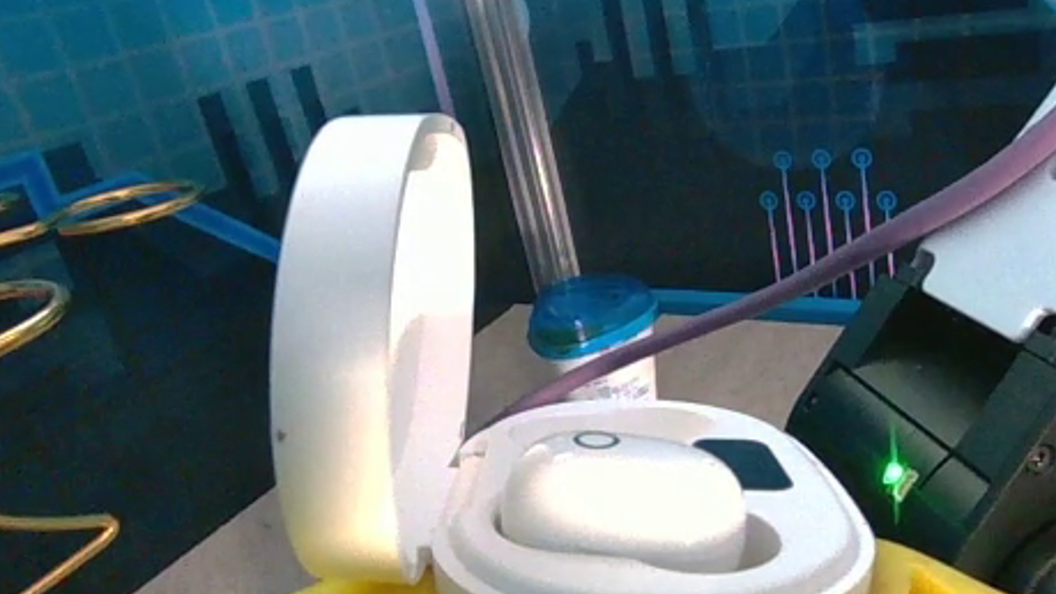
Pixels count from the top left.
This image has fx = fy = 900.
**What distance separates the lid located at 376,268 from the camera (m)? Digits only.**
0.060

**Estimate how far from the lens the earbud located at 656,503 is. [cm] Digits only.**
7.2

